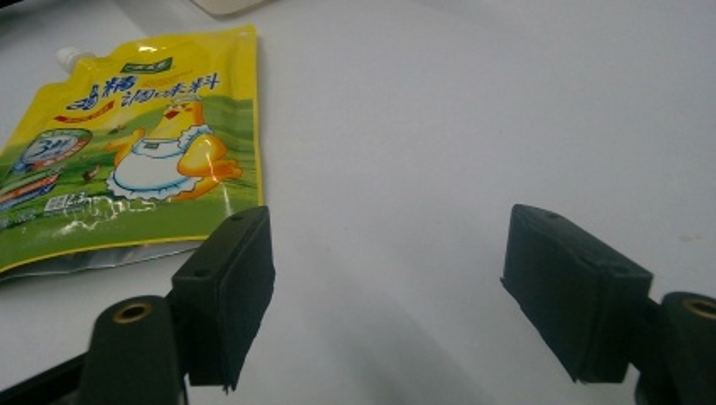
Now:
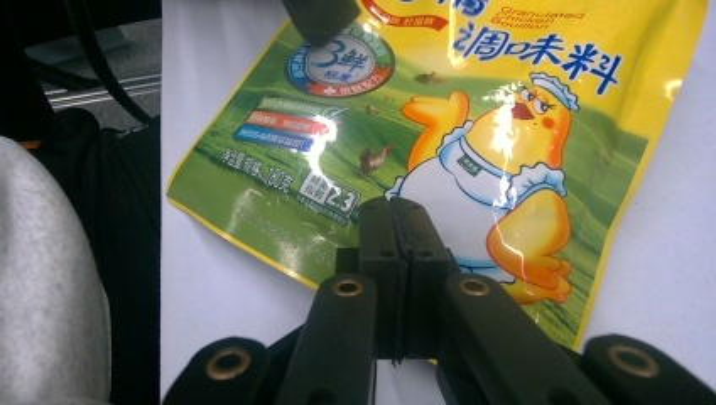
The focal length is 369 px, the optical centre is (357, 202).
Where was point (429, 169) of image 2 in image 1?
[129, 159]
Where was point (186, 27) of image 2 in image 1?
out of view
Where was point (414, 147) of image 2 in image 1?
[116, 156]
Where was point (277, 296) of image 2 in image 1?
[56, 280]
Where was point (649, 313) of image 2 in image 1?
[297, 196]
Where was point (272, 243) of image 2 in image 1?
[30, 243]
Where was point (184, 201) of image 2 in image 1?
out of view
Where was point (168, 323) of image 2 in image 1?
out of view
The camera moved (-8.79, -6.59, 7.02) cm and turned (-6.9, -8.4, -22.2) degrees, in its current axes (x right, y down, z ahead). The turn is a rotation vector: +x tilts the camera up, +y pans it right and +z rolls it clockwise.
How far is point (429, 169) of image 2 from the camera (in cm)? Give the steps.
Match in image 1: (129, 159)
Lens distortion: small
With the camera's turn undone = (129, 159) rotated by (6.9, 8.4, 22.2) degrees = (230, 48)
Shift in x = 230 - 429 = -199 px
Pixels from centre = 230 - 357 = -127 px
Depth = (focal length * move right - pixels from centre * move ahead) / shift = (369 * (-8.79) - (-127) * 7.02) / (-199) = (-3243.51 - (-891.54)) / (-199) = -2351.97 / (-199) = 11.8 cm
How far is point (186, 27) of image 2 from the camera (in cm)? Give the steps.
Match in image 1: out of view, so can't triangulate
Depth by eye: about 19.8 cm
